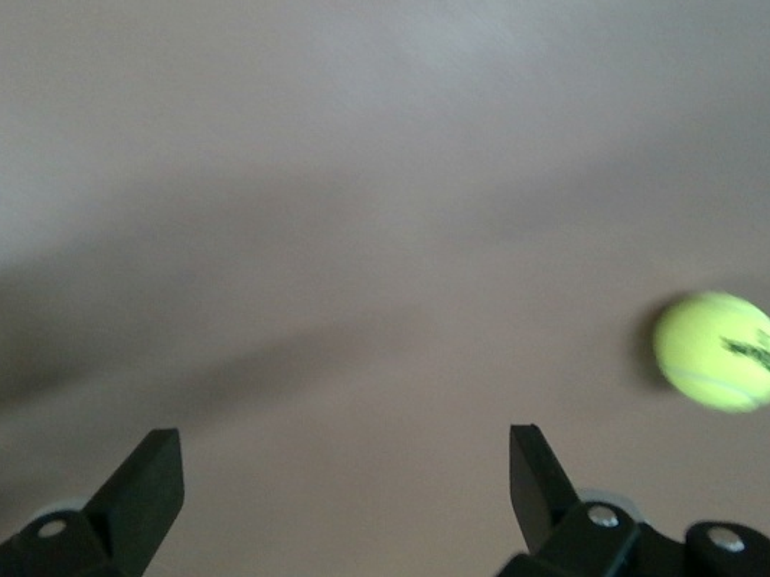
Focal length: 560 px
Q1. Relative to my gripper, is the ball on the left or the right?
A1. right

